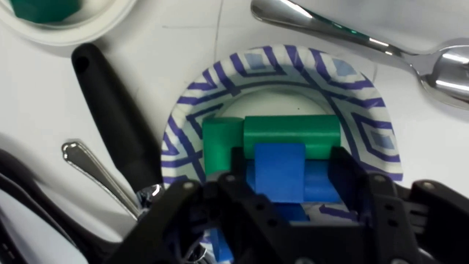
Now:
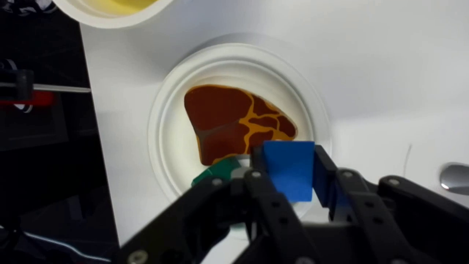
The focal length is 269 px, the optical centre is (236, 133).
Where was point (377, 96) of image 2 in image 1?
out of view
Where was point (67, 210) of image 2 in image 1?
out of view
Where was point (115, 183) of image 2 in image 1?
out of view
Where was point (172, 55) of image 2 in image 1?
out of view
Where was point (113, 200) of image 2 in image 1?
out of view
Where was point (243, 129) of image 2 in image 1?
out of view
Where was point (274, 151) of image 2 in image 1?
moved
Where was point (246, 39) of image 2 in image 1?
out of view
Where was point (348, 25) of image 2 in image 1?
out of view
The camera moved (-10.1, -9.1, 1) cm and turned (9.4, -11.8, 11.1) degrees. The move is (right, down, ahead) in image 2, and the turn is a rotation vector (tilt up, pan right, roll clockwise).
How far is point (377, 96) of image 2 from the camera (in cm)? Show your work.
Same point in image 1: out of view, so can't triangulate
Depth ≈ 18.7 cm
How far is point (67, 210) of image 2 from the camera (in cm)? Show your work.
Same point in image 1: out of view, so can't triangulate
Depth ≈ 134.3 cm
